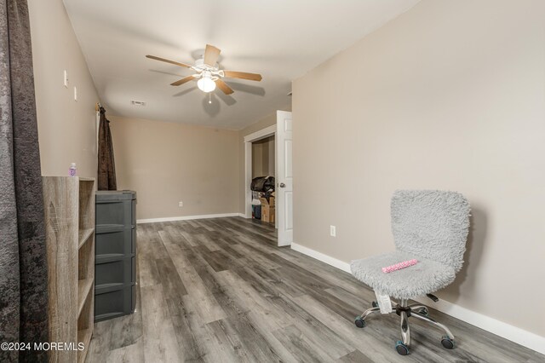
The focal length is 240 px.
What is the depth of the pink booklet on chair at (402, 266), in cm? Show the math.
Edge pixels: (382, 271), (417, 260)
True span ≈ 22.5 cm
Span in the image = √((417 - 382)² + (271 - 260)²) = 37 px
Distance = focal length · true span / span in the image = 240 · 22.5 / 37 = 145.9 cm
